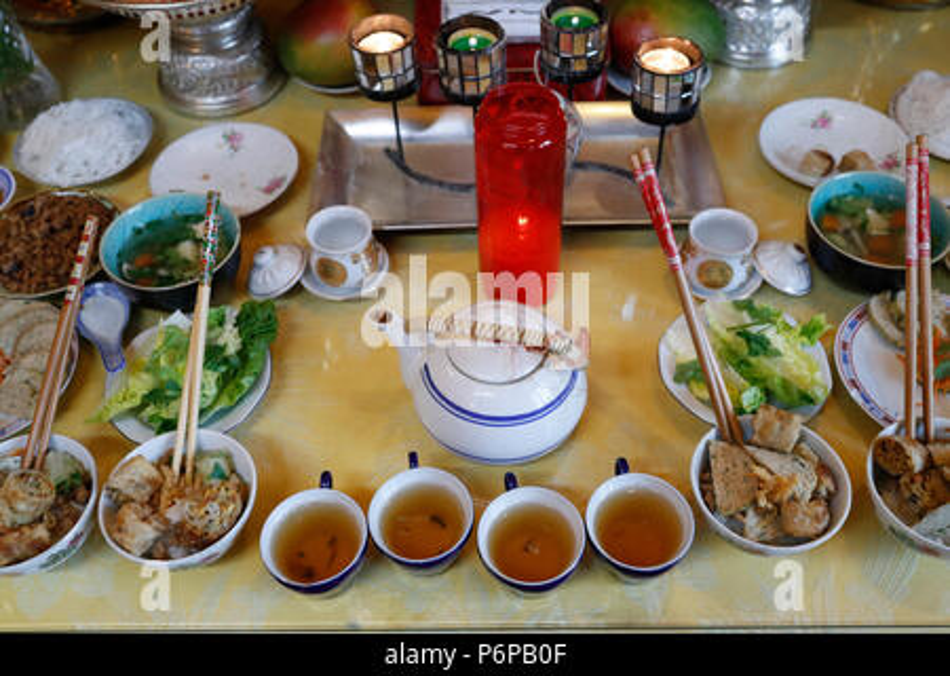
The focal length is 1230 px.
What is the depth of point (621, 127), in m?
1.140
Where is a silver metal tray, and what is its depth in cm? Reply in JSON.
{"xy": [454, 170], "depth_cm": 112.5}
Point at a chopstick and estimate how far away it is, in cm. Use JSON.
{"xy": [925, 282], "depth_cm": 86.0}
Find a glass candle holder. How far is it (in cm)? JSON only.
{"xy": [520, 191], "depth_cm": 94.0}
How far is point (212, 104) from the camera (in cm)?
120.3
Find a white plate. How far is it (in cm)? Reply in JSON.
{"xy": [704, 406], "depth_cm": 92.4}
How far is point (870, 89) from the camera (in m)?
1.188
